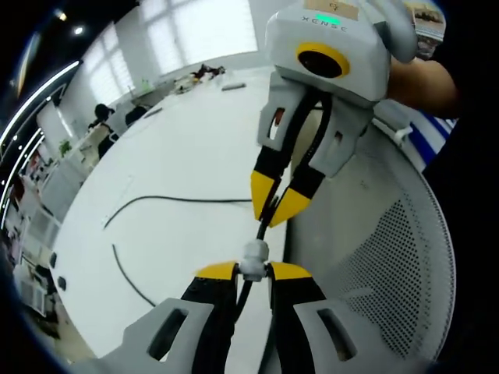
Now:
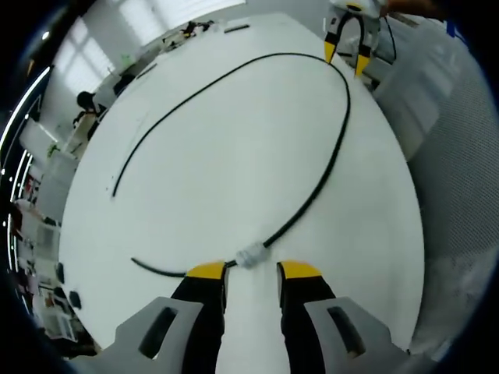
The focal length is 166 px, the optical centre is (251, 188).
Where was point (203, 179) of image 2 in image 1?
[148, 248]
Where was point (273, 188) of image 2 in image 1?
[175, 267]
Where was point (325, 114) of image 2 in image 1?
[227, 223]
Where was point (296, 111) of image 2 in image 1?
[209, 217]
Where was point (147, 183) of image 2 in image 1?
[124, 235]
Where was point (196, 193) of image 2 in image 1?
[143, 254]
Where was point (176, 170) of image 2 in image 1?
[138, 235]
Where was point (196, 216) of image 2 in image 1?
[141, 267]
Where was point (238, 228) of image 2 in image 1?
[155, 280]
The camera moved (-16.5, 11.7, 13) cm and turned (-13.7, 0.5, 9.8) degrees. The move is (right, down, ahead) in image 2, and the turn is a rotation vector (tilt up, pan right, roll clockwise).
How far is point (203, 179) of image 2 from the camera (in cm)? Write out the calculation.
Same point in image 1: (148, 248)
Lens distortion: too large to triangulate
Estimated depth ≈ 22.3 cm
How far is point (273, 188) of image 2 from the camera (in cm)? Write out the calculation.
Same point in image 1: (175, 267)
Lens distortion: too large to triangulate
Estimated depth ≈ 19.4 cm
